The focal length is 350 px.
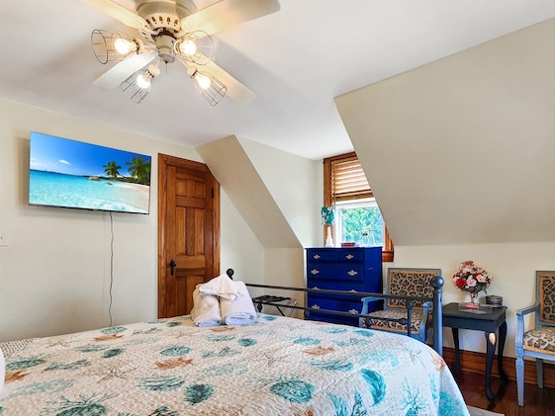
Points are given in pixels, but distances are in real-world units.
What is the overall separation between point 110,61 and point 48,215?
143 cm

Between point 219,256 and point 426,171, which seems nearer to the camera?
point 426,171

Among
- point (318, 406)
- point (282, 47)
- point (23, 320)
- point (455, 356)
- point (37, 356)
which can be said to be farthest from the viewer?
point (455, 356)

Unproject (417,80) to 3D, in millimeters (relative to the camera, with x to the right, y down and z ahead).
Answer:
(940, -855, 2401)

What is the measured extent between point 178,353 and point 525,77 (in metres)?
2.49

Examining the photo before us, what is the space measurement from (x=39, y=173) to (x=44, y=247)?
1.99 feet

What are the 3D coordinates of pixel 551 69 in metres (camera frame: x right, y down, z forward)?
(1.58, -0.80, 2.10)

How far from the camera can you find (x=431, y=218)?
10.8 ft

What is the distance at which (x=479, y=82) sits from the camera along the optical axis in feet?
7.51

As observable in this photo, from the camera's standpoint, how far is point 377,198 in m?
3.37

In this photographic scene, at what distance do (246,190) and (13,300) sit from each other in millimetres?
2443

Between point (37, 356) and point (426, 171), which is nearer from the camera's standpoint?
point (37, 356)

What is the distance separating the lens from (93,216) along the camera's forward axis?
3.06 m

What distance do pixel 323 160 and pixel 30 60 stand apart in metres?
3.30

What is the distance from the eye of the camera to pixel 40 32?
72.3 inches

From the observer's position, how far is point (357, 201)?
4.29 meters

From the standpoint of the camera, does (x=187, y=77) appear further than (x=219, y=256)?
No

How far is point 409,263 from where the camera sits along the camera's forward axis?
144 inches

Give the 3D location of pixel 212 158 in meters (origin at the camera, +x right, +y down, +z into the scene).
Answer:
(-0.76, -0.57, 4.01)

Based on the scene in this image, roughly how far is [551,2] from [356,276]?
8.38 feet

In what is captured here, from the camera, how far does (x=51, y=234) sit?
2.81 meters

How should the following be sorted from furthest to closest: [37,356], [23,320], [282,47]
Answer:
[23,320], [282,47], [37,356]

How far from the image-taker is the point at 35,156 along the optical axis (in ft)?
8.52
